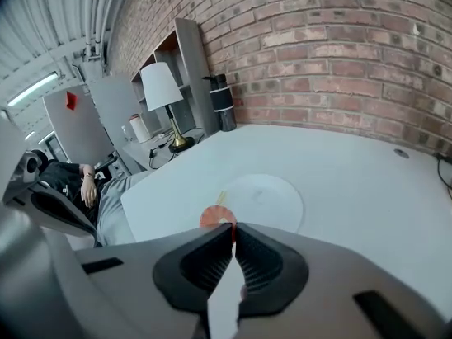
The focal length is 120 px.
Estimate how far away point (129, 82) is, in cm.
105.3
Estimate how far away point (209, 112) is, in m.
0.61
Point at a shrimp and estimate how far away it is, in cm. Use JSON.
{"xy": [215, 218], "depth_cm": 11.5}
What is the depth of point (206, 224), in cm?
11.3
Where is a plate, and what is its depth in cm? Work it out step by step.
Position in the image: (265, 198)
Endpoints: (222, 191), (302, 208)
Span in the image = sqrt((302 - 222)^2 + (208 - 191)^2) = 82 px
Actual span: about 14.4 cm
Distance from the camera = focal length * actual span / span in the image = 120 * 14.4 / 82 = 21.1 cm
